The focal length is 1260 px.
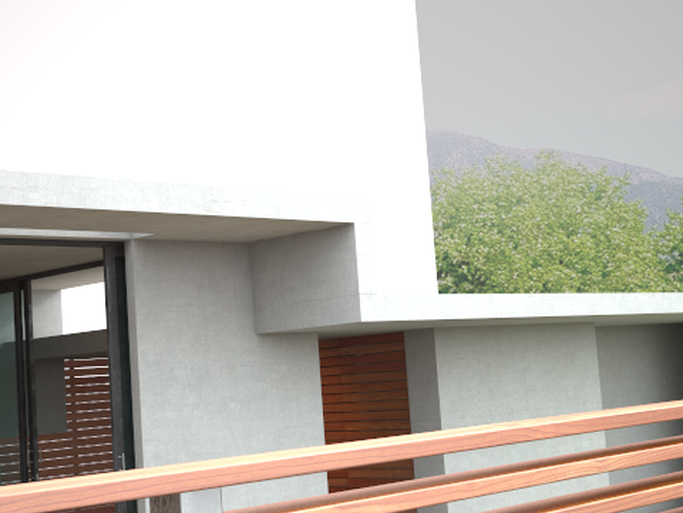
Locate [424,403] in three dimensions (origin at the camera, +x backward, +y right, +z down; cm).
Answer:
(-1466, 97, 172)

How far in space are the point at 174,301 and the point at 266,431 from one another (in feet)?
5.51

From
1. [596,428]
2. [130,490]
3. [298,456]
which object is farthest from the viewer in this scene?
[596,428]

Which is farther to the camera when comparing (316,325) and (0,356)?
(0,356)

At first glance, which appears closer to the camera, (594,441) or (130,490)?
(130,490)

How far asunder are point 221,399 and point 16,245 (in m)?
2.43

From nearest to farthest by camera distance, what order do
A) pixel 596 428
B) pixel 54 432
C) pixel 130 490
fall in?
1. pixel 130 490
2. pixel 596 428
3. pixel 54 432

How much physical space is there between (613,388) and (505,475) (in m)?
17.8

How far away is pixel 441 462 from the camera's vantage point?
14458 mm

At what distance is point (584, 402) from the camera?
16522mm

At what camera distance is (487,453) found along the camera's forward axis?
14999 mm

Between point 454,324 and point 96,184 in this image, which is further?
point 454,324

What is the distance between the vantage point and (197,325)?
1215 centimetres

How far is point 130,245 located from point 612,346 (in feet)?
33.8

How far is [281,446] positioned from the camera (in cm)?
1272

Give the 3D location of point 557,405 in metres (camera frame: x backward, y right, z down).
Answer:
(-16.09, 2.76, 1.91)

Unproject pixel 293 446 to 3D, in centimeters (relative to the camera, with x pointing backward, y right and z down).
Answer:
(-1284, -48, 193)

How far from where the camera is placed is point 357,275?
11.6 meters

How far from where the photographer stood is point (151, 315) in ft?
38.7

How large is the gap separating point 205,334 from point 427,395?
3466 millimetres

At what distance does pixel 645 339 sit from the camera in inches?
807

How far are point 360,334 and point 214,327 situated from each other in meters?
3.15

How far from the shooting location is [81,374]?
17302 mm
